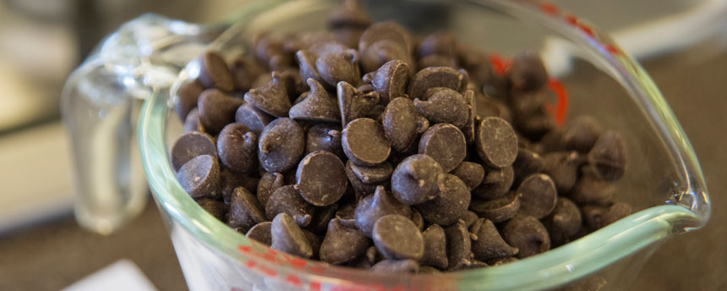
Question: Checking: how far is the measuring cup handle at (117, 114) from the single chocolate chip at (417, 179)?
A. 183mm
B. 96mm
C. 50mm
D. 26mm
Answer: B.

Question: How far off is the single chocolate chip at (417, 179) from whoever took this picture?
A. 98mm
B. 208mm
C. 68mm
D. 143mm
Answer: D.

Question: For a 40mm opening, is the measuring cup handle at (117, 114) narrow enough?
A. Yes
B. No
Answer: A.

